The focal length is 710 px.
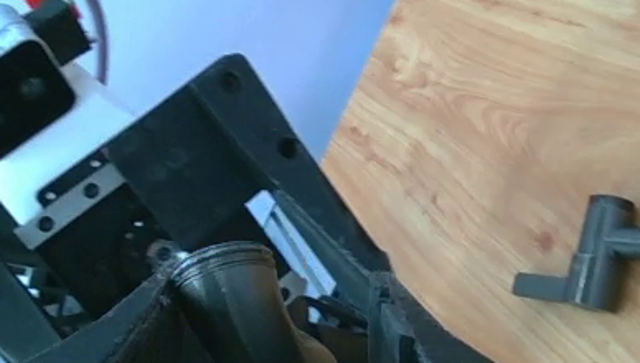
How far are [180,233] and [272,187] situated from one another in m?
0.04

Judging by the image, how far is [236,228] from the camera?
26.9cm

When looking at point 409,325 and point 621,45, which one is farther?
point 621,45

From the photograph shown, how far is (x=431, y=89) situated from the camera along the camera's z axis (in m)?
0.63

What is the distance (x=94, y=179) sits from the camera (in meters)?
0.26

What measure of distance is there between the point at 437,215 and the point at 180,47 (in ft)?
1.09

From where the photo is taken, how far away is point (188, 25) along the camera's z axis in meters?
0.72

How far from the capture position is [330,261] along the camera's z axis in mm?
232

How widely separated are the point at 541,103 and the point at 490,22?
11.0 centimetres

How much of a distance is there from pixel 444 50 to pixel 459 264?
20.5 cm

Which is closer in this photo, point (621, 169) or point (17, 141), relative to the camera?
point (17, 141)

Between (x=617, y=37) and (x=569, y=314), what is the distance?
7.11 inches

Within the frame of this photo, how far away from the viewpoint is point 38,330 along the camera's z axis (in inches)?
9.01

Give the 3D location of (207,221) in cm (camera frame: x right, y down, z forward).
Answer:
(-4.2, 1.5, 26.1)

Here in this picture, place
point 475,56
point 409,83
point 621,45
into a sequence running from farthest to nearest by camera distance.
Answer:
1. point 409,83
2. point 475,56
3. point 621,45

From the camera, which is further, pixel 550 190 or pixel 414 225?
pixel 414 225

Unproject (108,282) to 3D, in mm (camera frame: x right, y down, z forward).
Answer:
(-80, 38, 265)

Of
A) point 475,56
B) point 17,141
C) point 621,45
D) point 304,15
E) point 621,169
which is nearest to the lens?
point 17,141

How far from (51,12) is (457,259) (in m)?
0.37

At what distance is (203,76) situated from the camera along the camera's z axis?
0.834 ft

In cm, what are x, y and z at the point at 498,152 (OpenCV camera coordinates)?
(13.3, -2.1, 52.8)

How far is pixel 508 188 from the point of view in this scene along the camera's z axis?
507 mm

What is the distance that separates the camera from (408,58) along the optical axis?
2.236 ft
